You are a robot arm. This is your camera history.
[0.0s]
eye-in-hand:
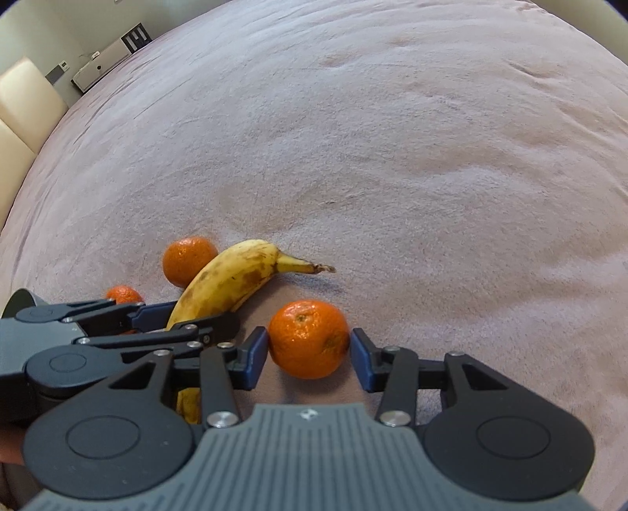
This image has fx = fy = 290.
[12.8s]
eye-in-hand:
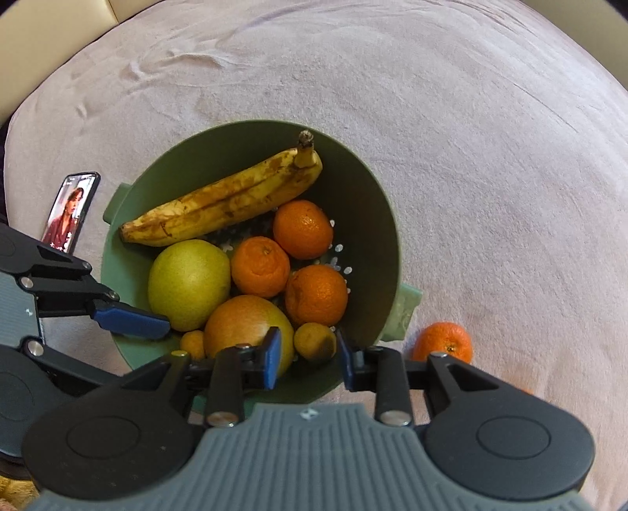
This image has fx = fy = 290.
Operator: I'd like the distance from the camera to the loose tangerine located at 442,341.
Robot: The depth is 18.8 cm.
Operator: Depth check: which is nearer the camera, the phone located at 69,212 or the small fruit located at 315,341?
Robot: The small fruit, I think.
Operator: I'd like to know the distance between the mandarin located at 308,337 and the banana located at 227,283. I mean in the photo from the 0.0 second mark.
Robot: They're about 7.7 cm apart.
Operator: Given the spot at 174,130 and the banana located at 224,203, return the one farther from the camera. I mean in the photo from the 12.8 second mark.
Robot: The spot at 174,130 is farther.
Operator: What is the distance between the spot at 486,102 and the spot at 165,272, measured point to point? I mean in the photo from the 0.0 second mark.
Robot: I'd say 34.8 cm.
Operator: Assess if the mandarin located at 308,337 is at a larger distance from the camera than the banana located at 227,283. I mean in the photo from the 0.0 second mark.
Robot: nope
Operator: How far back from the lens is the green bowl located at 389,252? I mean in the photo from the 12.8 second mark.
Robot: 16.8 cm or so.
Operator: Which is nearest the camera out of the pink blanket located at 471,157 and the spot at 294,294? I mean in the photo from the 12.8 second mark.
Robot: The spot at 294,294, by the look of it.
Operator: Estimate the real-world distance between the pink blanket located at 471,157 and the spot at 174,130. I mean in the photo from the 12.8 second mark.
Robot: About 34.0 cm apart.
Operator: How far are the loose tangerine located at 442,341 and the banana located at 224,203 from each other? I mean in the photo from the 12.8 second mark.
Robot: ~18.6 cm
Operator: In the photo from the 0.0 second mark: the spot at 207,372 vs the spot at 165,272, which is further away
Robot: The spot at 165,272, by depth.
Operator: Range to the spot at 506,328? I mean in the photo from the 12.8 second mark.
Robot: That's 21.6 cm.
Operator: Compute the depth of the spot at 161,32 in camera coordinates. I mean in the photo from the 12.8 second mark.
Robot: Roughly 40.9 cm.
